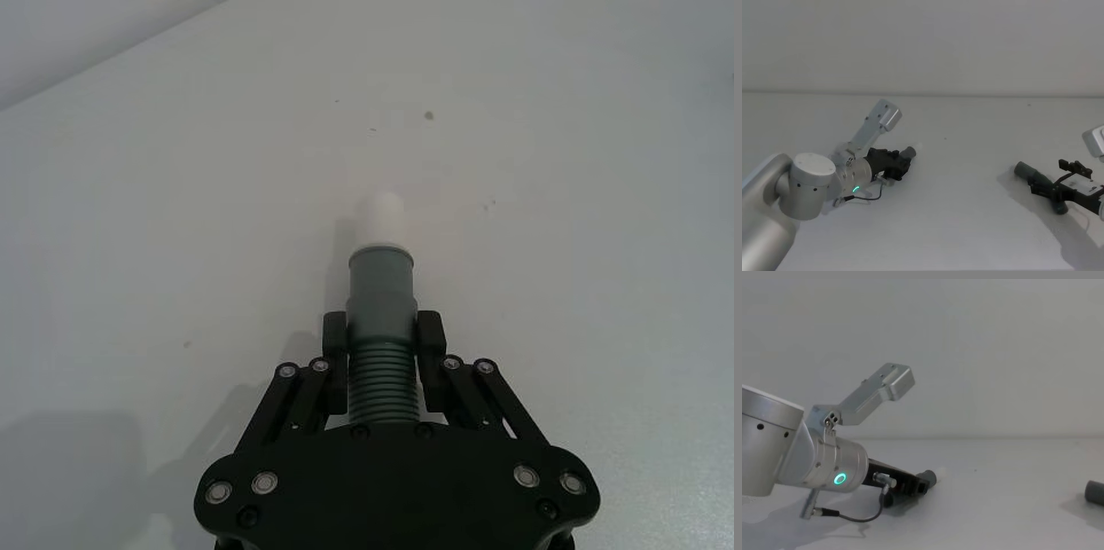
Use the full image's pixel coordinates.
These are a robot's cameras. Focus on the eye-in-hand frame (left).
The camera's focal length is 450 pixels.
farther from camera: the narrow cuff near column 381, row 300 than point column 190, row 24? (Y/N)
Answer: N
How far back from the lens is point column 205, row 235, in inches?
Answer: It's roughly 8.5 inches from the lens.
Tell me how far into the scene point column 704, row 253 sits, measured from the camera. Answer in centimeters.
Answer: Estimated at 21.7 centimeters.
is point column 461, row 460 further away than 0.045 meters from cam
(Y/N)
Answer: Y
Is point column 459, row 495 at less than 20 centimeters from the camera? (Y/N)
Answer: Y
